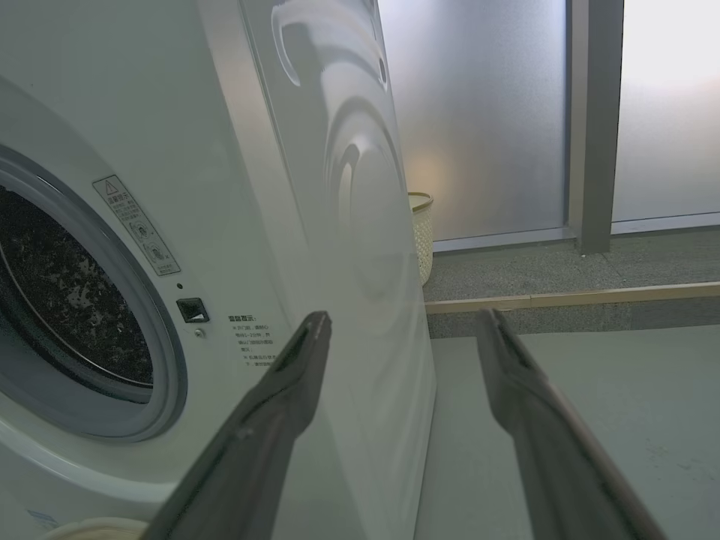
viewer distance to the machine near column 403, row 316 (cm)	57
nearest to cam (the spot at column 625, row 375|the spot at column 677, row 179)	spot at column 625, row 375
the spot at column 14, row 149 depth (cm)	30
